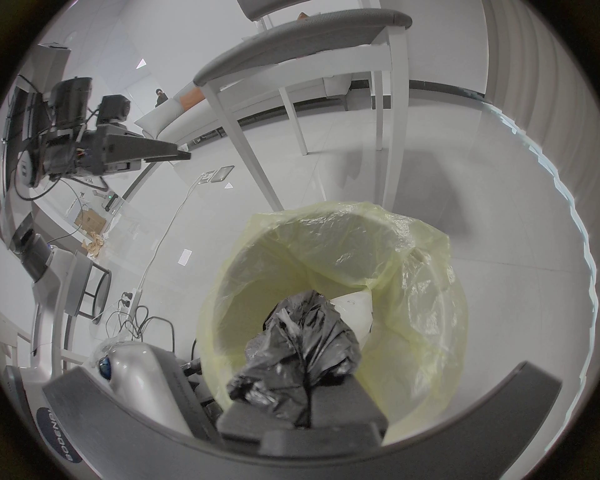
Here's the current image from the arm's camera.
How far from the point at (249, 129) is the point at (294, 234) in centimetres? Digits only. 147.4
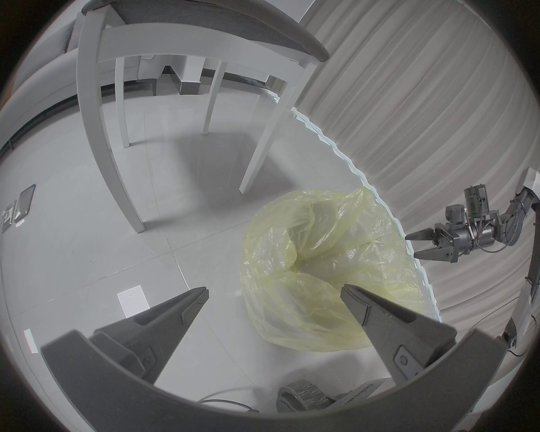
How far from the point at (182, 195) is the point at (231, 337) in centimetres? Digits only. 40.0
